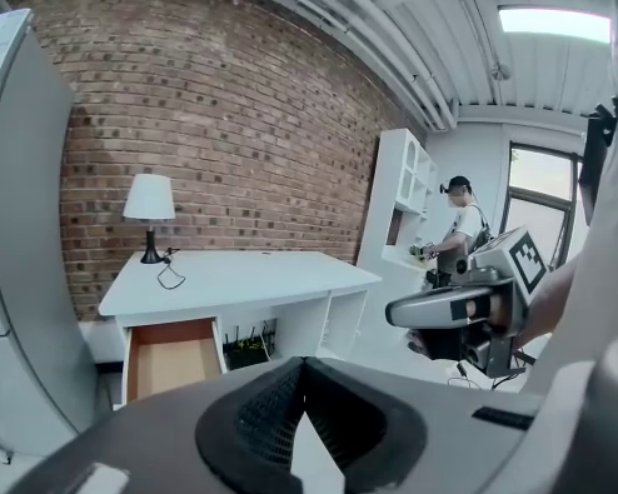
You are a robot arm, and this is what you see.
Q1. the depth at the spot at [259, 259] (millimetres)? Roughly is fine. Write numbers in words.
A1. one thousand thirteen millimetres

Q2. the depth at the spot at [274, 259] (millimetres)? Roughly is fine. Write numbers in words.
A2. one thousand sixty-six millimetres

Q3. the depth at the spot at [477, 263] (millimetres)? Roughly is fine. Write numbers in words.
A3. one hundred eighty-seven millimetres

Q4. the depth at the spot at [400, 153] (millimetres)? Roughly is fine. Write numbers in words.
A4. one thousand four hundred ninety-one millimetres

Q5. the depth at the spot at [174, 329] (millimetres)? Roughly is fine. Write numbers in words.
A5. five hundred thirty-three millimetres

